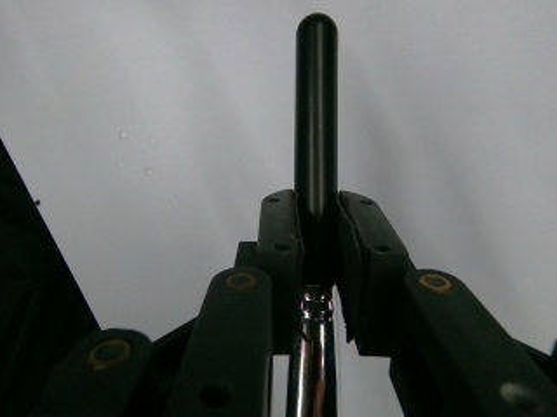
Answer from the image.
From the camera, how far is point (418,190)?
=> 7in
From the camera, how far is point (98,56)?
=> 7in
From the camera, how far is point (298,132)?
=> 4in
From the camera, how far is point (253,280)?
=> 3in
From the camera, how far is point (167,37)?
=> 7in
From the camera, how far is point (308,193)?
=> 4in
